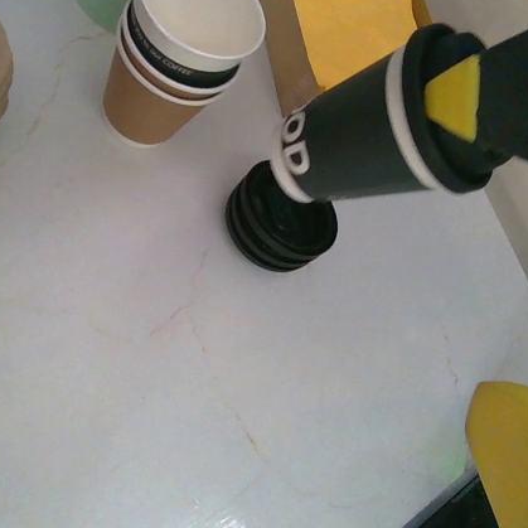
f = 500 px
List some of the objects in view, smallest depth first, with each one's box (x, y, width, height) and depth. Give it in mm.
black plastic lid: [402, 24, 89, 170], 236 mm
black plastic lid: [421, 33, 91, 152], 243 mm
black plastic lid: [226, 161, 112, 110], 390 mm

